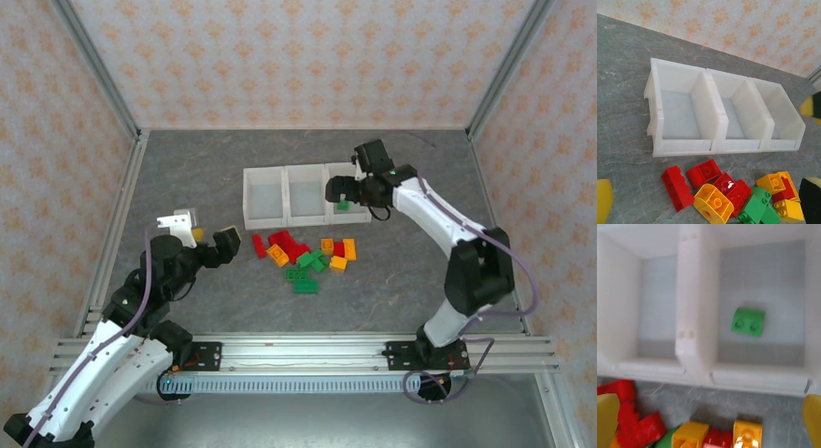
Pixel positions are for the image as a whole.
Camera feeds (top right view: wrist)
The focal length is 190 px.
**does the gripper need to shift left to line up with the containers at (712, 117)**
No

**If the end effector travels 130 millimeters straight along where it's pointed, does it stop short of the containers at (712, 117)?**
Yes

